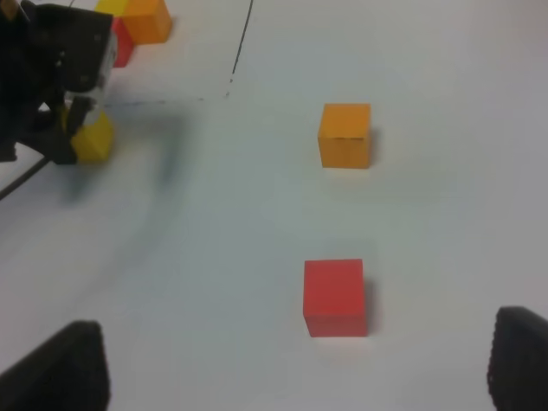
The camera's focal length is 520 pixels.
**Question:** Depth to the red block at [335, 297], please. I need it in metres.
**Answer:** 0.348

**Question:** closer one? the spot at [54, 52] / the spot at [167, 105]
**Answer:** spot at [54, 52]

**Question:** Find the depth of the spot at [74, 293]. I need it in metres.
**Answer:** 0.435

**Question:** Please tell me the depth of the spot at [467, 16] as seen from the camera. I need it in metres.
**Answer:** 0.571

